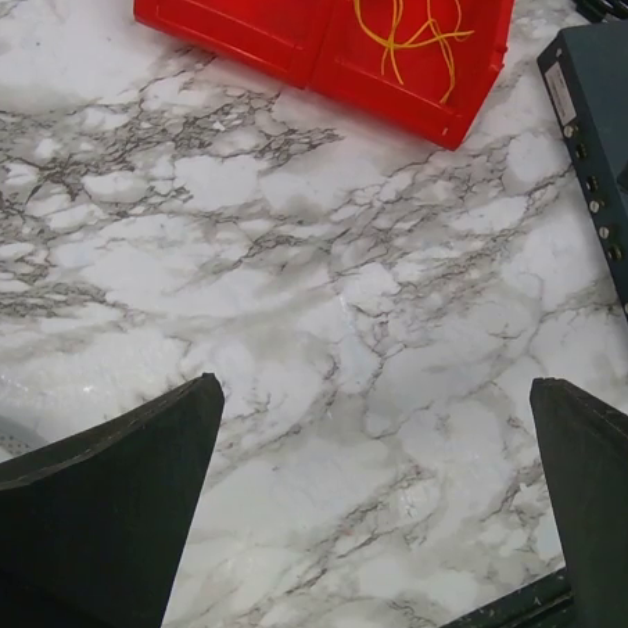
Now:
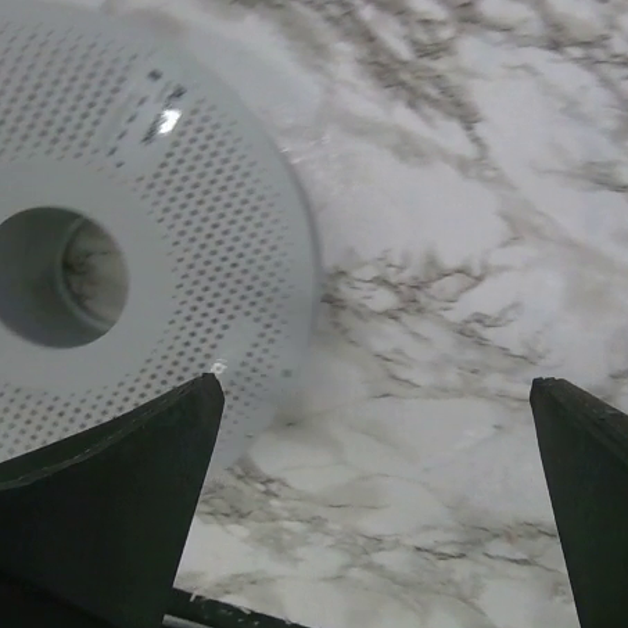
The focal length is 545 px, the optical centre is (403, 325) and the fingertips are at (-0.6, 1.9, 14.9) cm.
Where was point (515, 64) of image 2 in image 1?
[103, 243]
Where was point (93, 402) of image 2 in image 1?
out of view
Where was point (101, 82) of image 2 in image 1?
out of view
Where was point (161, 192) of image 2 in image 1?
out of view
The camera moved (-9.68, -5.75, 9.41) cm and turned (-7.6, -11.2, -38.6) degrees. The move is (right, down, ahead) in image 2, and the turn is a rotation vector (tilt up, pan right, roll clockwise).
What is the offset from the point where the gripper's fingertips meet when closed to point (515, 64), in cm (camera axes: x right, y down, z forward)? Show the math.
In image 1: (103, 243)
Lens distortion: small
Corrected for the turn = (103, 243) rotated by (7.6, 11.2, 38.6) degrees = (346, 46)
Shift in x = 346 − 515 = -169 px
Pixels from centre = 346 − 403 = -57 px
Depth = (focal length × move right − pixels from centre × move ahead) / shift = (545 × (-9.68) − (-57) × 9.41) / (-169) = (-5275.6 − (-536.37)) / (-169) = -4739.23 / (-169) = 28.0 cm
Right of the camera = (x − centre x) × depth / focal length = (515 − 403) × 28.0 / 545 = 5.8 cm
Down from the camera = (y − centre y) × depth / focal length = (64 − 325) × 28.0 / 545 = -13.4 cm
Offset = (right, down, depth) − fingertips = (5.8, -13.4, 28.0) − (-0.6, 1.9, 14.9) = (6.4, -15.3, 13.1) cm
Between the fingers? no
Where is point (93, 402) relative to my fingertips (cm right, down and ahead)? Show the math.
In image 1: out of view, so can't triangulate
Depth by eye ≈ 21.6 cm
Right of the camera = (x − centre x) × depth / focal length = (93 − 403) × 21.6 / 545 = -12.3 cm
Down from the camera = (y − centre y) × depth / focal length = (402 − 325) × 21.6 / 545 = 3.1 cm
Offset = (right, down, depth) − fingertips = (-12.3, 3.1, 21.6) − (-0.6, 1.9, 14.9) = (-11.7, 1.2, 6.7) cm
Between the fingers? no
